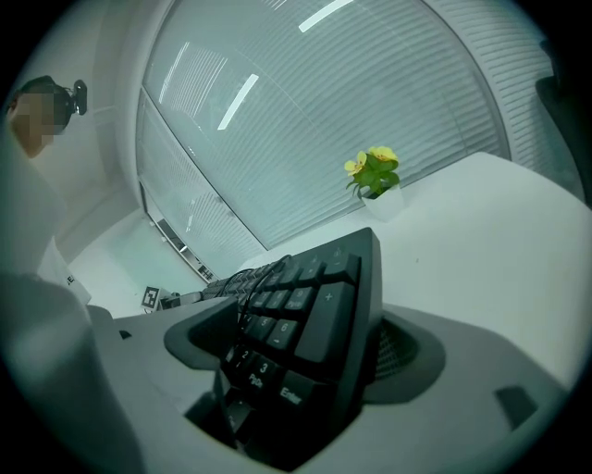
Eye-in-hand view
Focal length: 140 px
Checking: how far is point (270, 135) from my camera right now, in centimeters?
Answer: Somewhere near 43.4 cm.
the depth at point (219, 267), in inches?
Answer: Its depth is about 46.4 in.
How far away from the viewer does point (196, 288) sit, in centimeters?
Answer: 180.2 cm.
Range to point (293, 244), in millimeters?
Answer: It's about 578 mm away.
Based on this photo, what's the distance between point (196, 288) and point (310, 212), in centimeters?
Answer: Roughly 220.9 cm in a straight line.
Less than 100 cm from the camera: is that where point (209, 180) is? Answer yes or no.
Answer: Yes.
